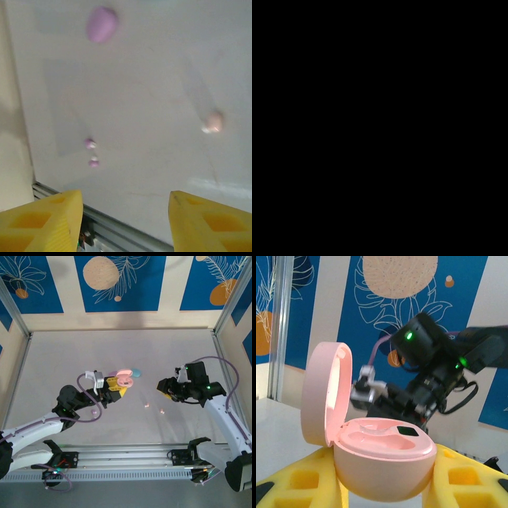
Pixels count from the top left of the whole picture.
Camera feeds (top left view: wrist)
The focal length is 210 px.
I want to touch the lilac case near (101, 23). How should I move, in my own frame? 1.5 inches to the left / 2.8 inches up / 11.1 inches forward
